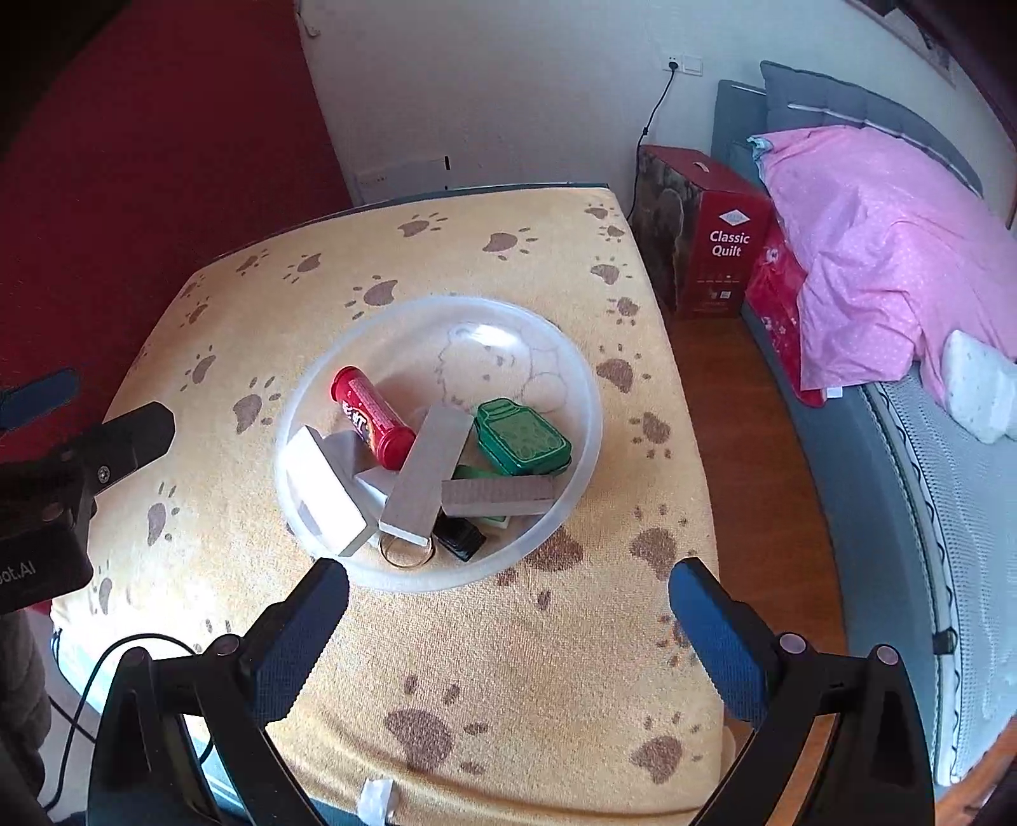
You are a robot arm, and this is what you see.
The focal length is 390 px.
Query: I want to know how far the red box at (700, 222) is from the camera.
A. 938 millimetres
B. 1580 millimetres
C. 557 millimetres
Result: A.
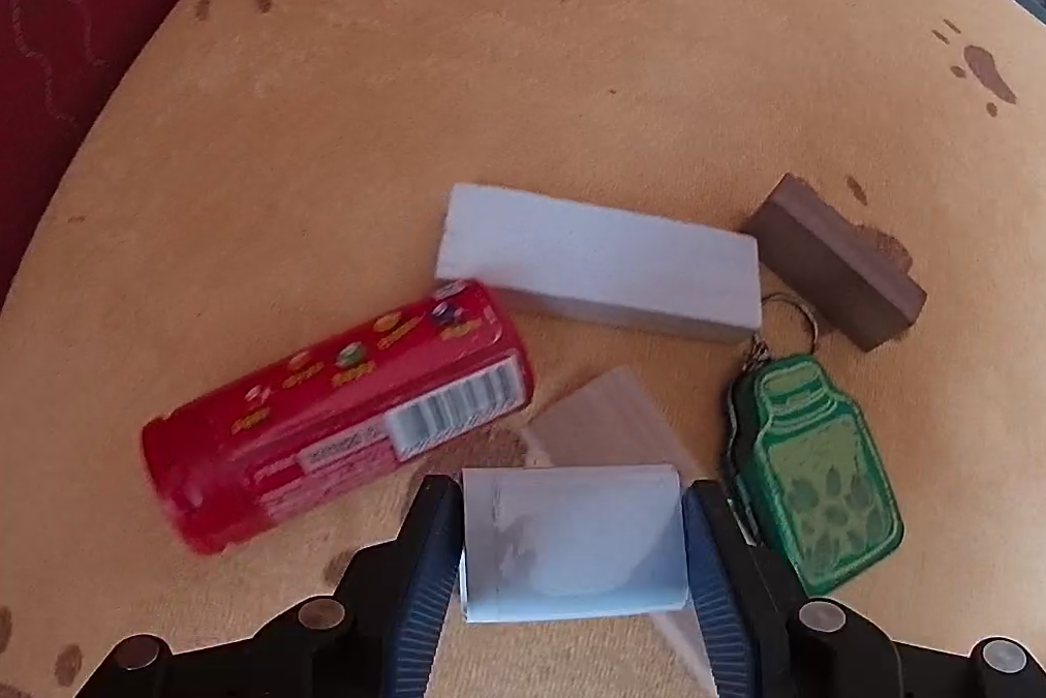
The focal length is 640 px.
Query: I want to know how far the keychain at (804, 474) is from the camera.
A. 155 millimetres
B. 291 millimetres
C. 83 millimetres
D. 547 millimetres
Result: A.
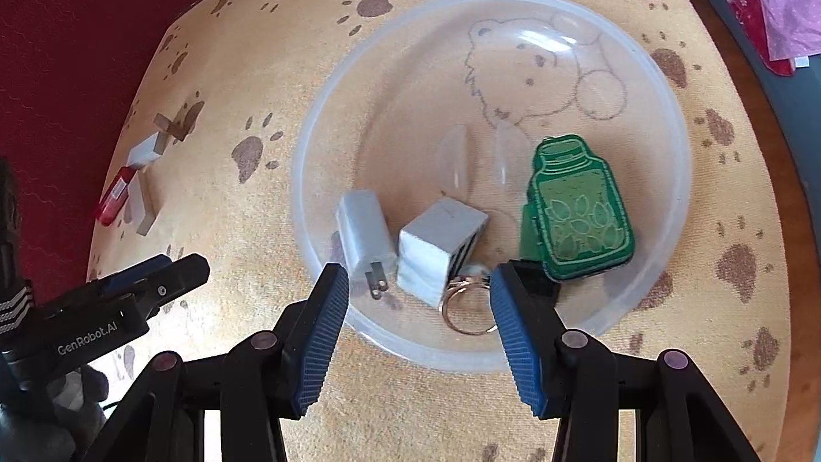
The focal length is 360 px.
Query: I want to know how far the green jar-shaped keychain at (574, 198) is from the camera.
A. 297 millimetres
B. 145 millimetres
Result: B.
